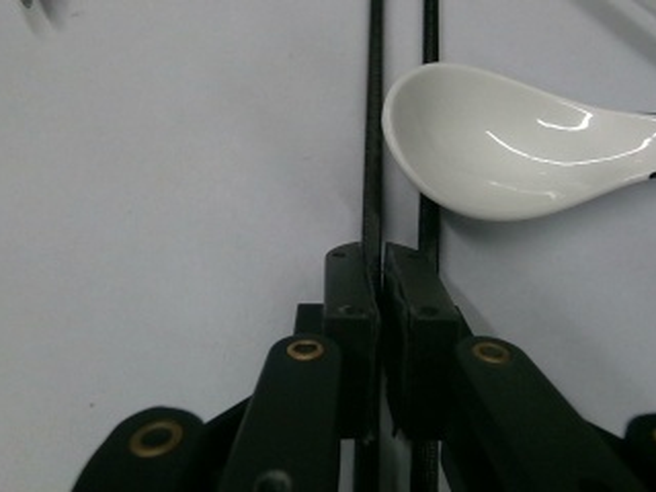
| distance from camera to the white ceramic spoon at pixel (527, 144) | 0.117 m |
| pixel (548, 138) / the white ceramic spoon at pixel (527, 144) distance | 0.006 m |
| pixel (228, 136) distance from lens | 0.127 m |
